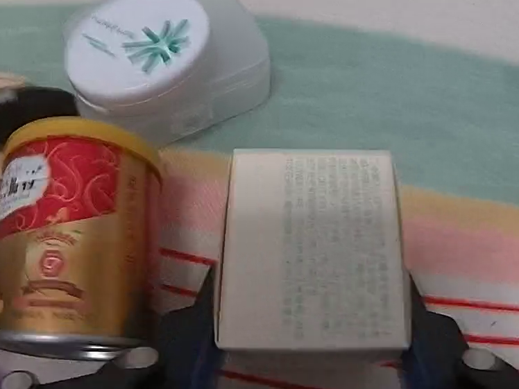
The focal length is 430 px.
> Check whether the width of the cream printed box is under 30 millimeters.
no
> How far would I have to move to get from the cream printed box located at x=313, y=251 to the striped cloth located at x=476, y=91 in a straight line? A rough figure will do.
about 128 millimeters
